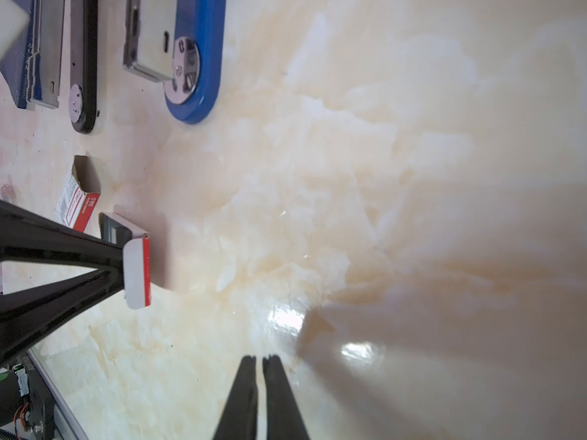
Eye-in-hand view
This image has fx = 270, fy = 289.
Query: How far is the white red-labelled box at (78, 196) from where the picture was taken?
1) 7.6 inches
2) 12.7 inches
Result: 1) 7.6 inches
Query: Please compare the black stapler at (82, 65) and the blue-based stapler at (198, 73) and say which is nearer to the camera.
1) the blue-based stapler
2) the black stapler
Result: 1) the blue-based stapler
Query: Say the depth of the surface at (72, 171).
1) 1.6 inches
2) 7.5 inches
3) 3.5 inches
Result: 2) 7.5 inches
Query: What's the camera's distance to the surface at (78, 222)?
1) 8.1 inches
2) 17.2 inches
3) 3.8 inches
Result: 1) 8.1 inches
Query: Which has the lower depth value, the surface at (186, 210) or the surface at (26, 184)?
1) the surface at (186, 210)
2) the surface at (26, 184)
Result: 1) the surface at (186, 210)
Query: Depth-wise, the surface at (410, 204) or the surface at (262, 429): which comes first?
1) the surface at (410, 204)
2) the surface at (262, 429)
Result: 1) the surface at (410, 204)
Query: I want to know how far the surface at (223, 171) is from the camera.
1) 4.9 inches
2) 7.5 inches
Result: 1) 4.9 inches
